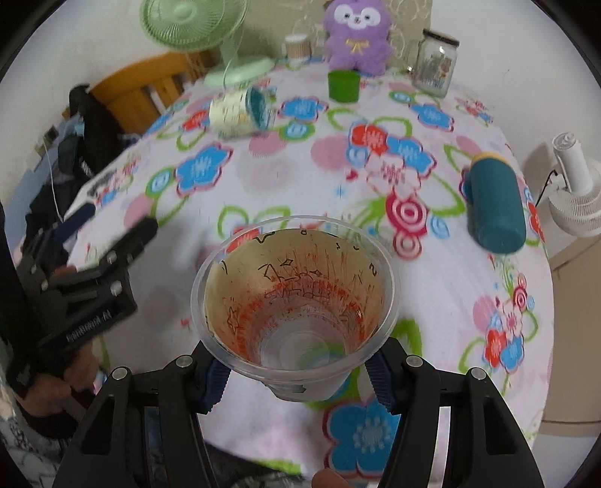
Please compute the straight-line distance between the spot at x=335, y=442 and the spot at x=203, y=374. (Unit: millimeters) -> Estimated: 142 millimeters.
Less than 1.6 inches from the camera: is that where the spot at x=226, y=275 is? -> no
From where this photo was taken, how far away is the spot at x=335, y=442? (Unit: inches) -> The depth is 5.5 inches.
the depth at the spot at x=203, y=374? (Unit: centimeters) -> Around 6.9 centimeters.
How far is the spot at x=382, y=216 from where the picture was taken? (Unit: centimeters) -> I'd estimate 21.4 centimeters.
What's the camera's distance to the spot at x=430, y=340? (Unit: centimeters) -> The spot at x=430, y=340 sits about 16.4 centimeters away.
